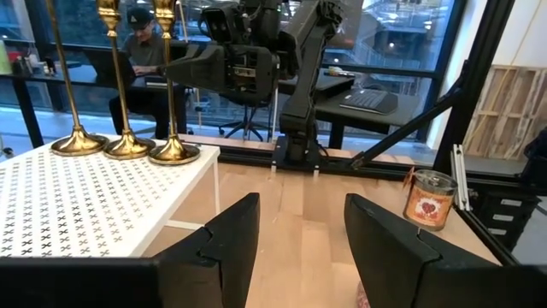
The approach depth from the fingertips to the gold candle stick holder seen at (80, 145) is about 0.25m.
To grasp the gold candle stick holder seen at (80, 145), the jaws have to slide left.
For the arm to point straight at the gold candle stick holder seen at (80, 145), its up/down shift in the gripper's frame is 0.05m down.
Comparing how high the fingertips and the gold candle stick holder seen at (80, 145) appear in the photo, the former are lower.
